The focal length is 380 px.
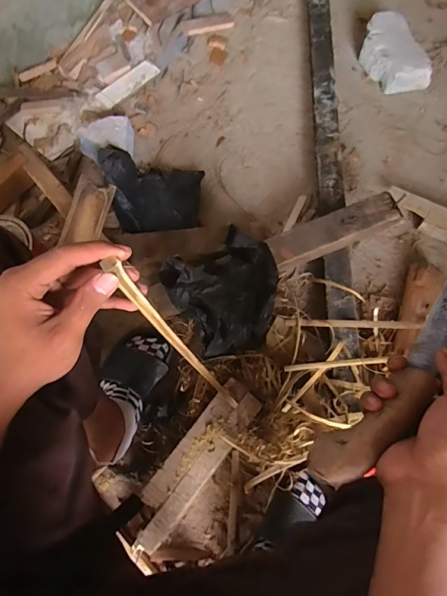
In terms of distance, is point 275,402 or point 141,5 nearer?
point 275,402

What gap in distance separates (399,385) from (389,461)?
0.229 ft

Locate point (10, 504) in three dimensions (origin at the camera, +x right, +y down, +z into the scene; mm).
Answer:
(-205, 199, 363)

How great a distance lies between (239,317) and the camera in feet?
2.294

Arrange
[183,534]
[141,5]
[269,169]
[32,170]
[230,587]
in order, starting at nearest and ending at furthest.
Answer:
[230,587] → [183,534] → [32,170] → [269,169] → [141,5]

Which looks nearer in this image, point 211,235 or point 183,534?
point 183,534

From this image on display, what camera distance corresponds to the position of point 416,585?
0.253 m

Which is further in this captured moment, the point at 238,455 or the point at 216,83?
the point at 216,83

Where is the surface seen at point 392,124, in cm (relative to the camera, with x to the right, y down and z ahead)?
(41.2, -42.3, 93.6)

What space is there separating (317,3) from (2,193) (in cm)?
95.0

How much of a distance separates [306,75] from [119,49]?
1.657 feet

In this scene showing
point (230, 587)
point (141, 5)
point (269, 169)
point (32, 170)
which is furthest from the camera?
point (141, 5)

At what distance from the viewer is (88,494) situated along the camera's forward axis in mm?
435

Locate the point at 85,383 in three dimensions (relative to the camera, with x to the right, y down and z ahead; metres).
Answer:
(-0.197, 0.122, 0.542)

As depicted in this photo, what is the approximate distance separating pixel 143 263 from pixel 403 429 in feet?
2.019

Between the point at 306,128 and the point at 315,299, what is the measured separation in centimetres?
45.3

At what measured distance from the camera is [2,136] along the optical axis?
0.959 m

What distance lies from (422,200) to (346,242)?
0.213m

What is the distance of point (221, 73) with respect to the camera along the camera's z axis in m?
1.017

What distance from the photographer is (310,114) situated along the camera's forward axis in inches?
37.57

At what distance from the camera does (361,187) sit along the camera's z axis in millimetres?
902

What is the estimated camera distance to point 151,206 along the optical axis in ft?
2.787

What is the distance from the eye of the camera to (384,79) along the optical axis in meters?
0.955
